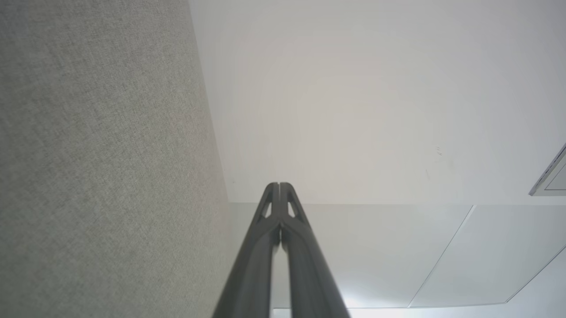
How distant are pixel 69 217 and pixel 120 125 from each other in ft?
0.238

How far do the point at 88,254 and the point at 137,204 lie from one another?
0.167 ft

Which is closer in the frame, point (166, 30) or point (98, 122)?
point (98, 122)

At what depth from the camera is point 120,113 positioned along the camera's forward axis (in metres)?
0.166

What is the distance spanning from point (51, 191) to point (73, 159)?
0.073 feet

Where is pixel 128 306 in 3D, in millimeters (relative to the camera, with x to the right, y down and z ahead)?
(-126, 127, 169)

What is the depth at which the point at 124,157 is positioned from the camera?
6.68 inches

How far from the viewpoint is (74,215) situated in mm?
130

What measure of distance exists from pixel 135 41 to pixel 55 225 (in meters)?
0.155

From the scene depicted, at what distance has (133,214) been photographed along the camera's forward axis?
0.581 ft

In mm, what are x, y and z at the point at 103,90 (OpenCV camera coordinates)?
(-129, -45, 151)

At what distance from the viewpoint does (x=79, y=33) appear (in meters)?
0.132

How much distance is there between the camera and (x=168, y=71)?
240 millimetres

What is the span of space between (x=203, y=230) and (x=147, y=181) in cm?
14.8

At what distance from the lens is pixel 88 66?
139 millimetres

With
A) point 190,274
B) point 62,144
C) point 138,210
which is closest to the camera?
point 62,144

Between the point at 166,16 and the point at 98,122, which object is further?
the point at 166,16

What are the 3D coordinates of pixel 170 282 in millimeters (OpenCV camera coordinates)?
(-119, 138, 224)

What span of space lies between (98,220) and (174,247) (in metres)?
0.104

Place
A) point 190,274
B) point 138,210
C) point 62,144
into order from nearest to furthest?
point 62,144, point 138,210, point 190,274

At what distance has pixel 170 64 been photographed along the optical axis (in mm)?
247

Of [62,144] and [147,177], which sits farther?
[147,177]

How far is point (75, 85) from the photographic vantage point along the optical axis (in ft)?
0.425
